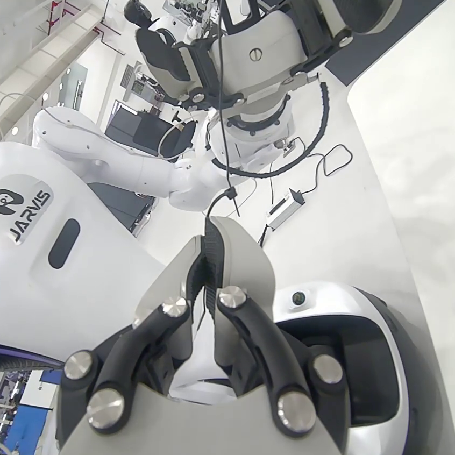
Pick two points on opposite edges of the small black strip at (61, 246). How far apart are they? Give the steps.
True size ≈ 6.8 cm
Opposite edges: (52, 267), (75, 219)
Size in the image = sqrt((75 - 52)^2 + (267 - 219)^2) = 53 px
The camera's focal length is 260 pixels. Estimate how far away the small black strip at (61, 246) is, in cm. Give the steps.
Depth = focal length * true size / size in the image = 260 * 6.8 / 53 = 33.4 cm
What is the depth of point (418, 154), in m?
0.39
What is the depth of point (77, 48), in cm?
548.8
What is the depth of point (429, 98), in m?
0.40
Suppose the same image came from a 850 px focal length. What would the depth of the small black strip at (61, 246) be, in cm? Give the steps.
Depth = focal length * true size / size in the image = 850 * 6.8 / 53 = 109.1 cm
